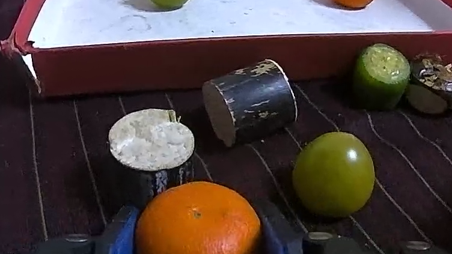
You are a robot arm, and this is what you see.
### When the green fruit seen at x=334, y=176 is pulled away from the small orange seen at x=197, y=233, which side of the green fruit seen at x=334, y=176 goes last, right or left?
left

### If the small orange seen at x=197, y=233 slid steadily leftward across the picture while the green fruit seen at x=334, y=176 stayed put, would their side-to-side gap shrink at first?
no

